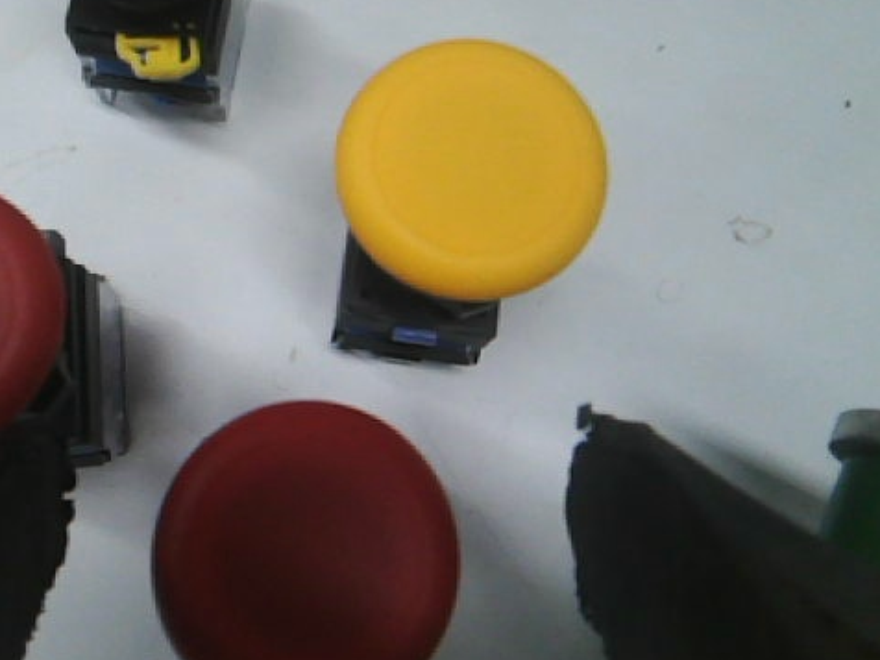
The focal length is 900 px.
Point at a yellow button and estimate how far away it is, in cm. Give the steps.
Location: (472, 154)
Opposite edges: (337, 170), (605, 170)
Size in pixels = 605 - 337 = 268 px
Real size ≈ 3.7 cm
Distance = focal length * real size / size in pixels = 900 * 3.7 / 268 = 12.4 cm
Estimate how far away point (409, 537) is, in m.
0.113
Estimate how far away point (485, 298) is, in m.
0.124
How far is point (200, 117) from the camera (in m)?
0.206
